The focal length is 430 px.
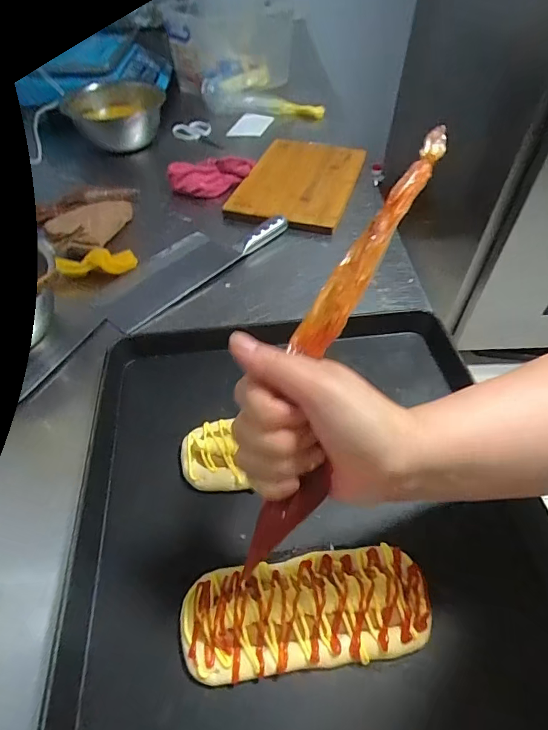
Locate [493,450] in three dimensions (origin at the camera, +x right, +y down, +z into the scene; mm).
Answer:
(129, 50, 253)

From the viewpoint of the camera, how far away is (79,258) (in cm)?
62.5

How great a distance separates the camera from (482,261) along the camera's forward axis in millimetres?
1209

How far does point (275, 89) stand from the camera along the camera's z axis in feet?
3.979

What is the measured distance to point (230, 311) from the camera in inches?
22.94

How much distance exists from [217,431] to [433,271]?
119.1cm

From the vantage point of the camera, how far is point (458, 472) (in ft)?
0.816

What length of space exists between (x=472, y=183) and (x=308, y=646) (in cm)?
121.1

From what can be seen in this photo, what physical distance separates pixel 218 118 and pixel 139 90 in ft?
0.651

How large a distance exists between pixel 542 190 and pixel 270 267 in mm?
817

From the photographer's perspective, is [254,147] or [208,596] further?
[254,147]

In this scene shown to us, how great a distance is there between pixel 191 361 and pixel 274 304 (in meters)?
0.145

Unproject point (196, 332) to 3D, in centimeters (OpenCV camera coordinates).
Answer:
(-9.3, -3.9, 51.6)

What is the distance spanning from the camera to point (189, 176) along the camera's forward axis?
78.3cm

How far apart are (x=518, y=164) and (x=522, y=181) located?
0.081 metres

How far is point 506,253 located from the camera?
3.939ft

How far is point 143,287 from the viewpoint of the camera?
607 millimetres

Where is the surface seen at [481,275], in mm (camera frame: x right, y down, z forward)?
(613, -266, 1278)

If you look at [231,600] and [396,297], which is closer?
[231,600]

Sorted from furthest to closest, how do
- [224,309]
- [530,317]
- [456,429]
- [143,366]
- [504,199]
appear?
[530,317] > [504,199] > [224,309] > [143,366] > [456,429]

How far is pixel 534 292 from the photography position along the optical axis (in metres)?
1.360

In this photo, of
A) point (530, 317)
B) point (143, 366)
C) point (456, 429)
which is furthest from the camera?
point (530, 317)

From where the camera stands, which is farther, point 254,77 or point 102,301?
point 254,77
